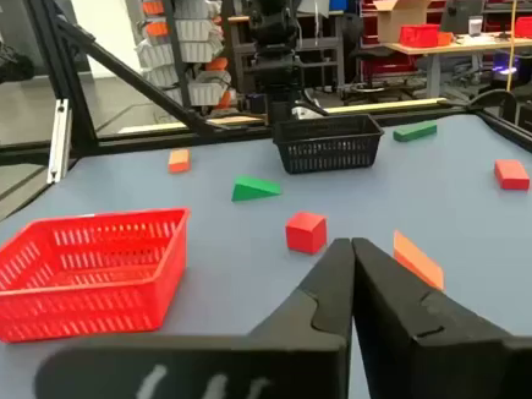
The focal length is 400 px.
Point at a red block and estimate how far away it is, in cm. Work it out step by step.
Pixel: (306, 231)
Edges: (285, 233), (327, 233)
Apparent span = 327 - 285 = 42 px
True span ≈ 4.0 cm
Distance = focal length * true span / apparent span = 400 * 4.0 / 42 = 38.1 cm
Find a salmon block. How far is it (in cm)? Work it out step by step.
Pixel: (418, 261)
Edges: (392, 241), (444, 285)
Apparent span = sqrt((444 - 392)^2 + (285 - 241)^2) = 68 px
True span ≈ 5.5 cm
Distance = focal length * true span / apparent span = 400 * 5.5 / 68 = 32.4 cm
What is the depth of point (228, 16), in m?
3.463
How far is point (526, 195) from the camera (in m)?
0.451
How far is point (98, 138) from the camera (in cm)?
71.3
